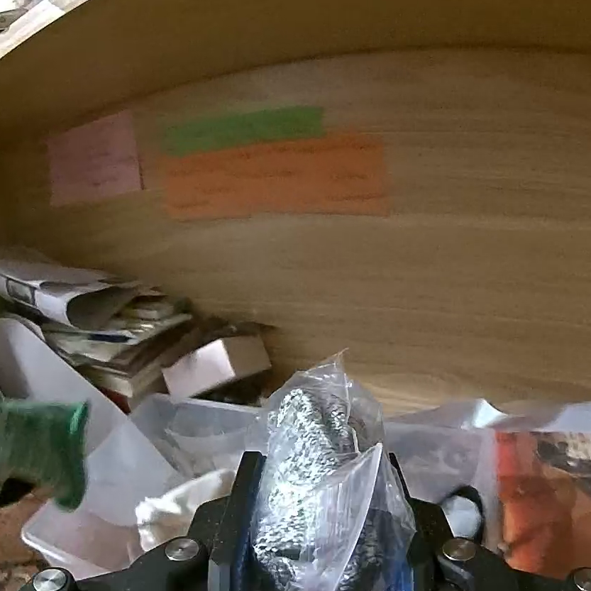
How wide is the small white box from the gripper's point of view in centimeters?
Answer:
3.7
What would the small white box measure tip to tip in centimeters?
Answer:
9.7
